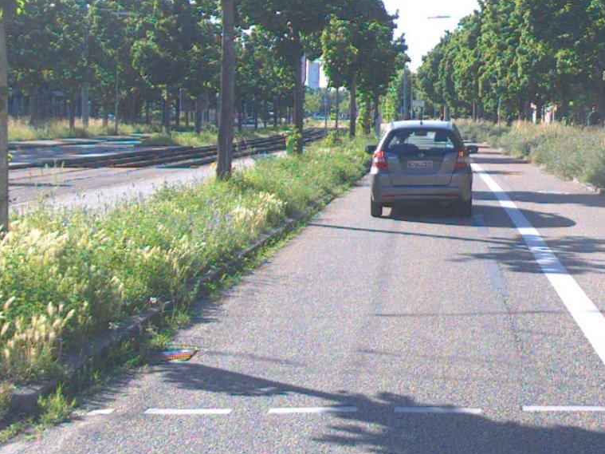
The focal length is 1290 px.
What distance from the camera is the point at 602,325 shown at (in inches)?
382

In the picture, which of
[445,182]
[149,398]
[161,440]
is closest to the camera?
[161,440]

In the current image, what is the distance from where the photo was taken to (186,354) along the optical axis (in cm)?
931

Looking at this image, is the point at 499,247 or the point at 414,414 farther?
the point at 499,247

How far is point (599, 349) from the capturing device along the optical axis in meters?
8.72

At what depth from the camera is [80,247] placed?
427 inches

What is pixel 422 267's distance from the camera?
13802 millimetres

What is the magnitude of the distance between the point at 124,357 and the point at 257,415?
203cm

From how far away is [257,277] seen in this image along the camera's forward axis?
13412 millimetres

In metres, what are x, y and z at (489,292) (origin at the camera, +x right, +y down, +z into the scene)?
(1.69, 0.58, 11.70)

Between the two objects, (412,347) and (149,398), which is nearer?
(149,398)

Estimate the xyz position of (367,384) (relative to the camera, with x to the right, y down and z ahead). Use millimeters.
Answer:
(401, 910, 7956)

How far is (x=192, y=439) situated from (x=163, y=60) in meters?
64.6

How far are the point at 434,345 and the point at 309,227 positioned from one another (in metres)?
9.88

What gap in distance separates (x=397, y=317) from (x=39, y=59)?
2942 inches

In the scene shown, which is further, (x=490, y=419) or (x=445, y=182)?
(x=445, y=182)

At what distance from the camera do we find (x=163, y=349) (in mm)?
9261

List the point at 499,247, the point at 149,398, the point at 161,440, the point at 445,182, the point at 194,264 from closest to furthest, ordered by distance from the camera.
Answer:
the point at 161,440
the point at 149,398
the point at 194,264
the point at 499,247
the point at 445,182

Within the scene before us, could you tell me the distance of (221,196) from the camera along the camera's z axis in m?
18.0

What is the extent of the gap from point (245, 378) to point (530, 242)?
341 inches

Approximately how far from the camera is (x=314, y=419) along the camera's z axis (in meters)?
7.05

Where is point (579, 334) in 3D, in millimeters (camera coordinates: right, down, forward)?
(2007, 760, 9301)

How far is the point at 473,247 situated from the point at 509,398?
8541mm
